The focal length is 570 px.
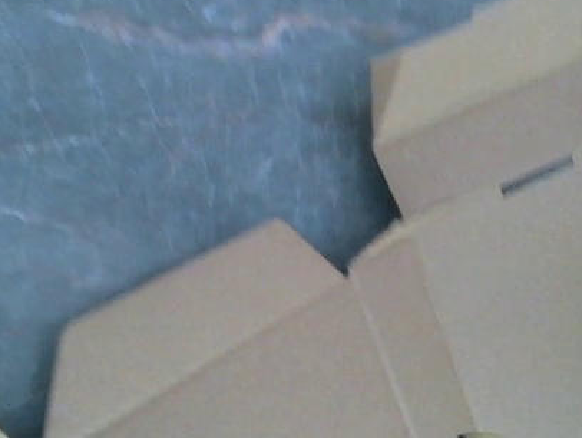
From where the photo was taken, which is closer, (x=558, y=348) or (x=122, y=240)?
(x=122, y=240)

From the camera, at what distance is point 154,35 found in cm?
23.5

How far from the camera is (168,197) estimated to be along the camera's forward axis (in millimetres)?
226

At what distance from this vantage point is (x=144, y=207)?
219 mm

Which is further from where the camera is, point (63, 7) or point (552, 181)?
point (552, 181)

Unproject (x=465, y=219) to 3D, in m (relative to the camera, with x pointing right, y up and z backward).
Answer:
(0.079, 0.000, -0.265)

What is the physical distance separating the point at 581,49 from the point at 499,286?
112mm

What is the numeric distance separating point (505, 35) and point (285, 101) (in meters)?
0.101

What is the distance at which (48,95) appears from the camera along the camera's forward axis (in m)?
0.208

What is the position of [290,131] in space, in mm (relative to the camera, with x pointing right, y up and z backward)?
(-1, 40, -262)

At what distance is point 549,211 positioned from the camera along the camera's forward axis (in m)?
0.272

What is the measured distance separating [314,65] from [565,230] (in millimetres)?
141

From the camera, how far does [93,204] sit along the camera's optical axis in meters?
0.209

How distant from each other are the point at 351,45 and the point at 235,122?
8.2 centimetres

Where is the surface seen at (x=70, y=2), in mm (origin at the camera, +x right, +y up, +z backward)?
(-86, 85, -219)

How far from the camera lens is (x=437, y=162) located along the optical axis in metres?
0.266

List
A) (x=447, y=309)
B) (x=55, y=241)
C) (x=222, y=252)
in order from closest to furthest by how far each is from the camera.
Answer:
(x=55, y=241)
(x=222, y=252)
(x=447, y=309)

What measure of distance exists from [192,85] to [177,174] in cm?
4.0

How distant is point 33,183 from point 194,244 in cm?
6.6

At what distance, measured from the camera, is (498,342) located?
0.266 m

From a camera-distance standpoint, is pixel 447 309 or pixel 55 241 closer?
pixel 55 241

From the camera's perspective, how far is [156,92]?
0.231 metres

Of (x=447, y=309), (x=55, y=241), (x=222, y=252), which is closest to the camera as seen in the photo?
(x=55, y=241)
